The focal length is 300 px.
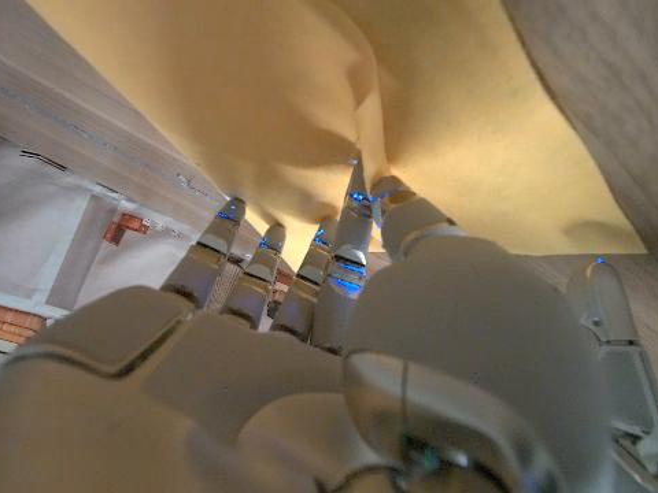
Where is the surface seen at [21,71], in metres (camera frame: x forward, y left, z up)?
(0.200, 0.220, 0.116)

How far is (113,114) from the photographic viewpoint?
21.1 cm

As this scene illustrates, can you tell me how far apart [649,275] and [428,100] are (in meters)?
0.154

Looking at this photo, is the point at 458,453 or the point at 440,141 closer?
the point at 458,453

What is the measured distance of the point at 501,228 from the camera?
0.158 m

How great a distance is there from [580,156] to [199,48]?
13.3cm

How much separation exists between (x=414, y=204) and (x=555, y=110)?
0.047m

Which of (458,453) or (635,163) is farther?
(635,163)

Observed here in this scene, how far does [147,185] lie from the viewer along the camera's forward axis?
35.3 centimetres

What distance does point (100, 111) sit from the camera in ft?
0.700

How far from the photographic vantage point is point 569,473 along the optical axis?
1.63 inches

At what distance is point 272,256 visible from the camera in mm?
152

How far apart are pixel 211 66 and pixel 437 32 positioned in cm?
7.3

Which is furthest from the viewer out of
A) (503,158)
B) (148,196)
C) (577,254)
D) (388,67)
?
(148,196)

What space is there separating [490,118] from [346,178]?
0.184 ft

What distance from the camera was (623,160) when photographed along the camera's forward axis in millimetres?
111

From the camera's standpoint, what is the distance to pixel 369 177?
0.405 feet

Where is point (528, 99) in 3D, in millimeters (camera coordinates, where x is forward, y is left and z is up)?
(98, -58, 40)

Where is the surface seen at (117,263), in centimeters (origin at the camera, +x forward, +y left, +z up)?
(51.0, 38.2, -2.9)

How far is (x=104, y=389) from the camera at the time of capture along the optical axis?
4.7cm

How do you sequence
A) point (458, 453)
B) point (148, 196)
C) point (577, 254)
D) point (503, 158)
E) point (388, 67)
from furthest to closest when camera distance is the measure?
point (148, 196) → point (577, 254) → point (503, 158) → point (388, 67) → point (458, 453)

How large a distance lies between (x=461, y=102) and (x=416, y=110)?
0.014 metres

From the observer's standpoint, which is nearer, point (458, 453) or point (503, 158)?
point (458, 453)
